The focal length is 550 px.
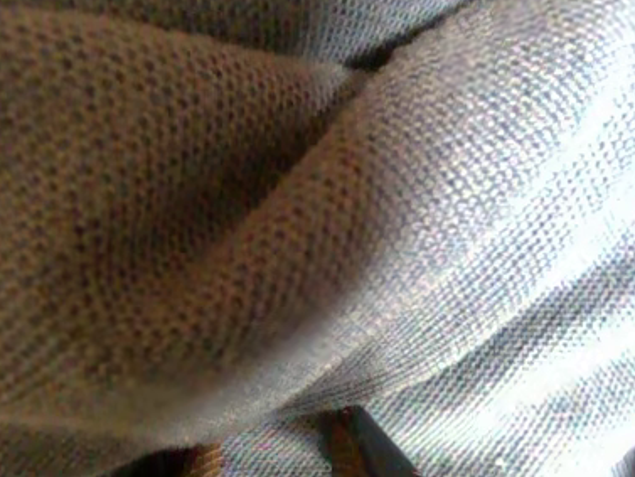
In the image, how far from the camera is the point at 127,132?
6.1 cm

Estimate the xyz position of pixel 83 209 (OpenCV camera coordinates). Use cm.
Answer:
(-2.7, -0.3, 6.1)

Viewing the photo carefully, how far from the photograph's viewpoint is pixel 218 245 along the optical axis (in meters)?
0.069

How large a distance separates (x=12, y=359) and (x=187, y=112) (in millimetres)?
35

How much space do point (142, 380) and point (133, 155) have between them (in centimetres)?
2.7

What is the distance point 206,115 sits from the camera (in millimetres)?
65

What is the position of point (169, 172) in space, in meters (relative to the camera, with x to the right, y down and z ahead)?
(-0.018, -0.008, 0.064)

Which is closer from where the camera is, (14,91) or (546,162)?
(14,91)

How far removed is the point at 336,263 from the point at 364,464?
2.6 centimetres

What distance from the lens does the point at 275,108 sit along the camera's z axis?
69mm

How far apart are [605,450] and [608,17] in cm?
8.0

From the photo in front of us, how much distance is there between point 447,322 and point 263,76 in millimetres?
45

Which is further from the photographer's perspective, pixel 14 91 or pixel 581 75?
pixel 581 75

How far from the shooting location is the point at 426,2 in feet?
0.251

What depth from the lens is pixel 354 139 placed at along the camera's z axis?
0.070 m

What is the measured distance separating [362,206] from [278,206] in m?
0.010

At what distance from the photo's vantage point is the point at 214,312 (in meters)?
0.066

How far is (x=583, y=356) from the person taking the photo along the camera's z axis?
103 millimetres

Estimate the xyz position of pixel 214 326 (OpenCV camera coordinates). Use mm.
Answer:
(-13, 11, 66)

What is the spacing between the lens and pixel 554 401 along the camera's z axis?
0.348 ft
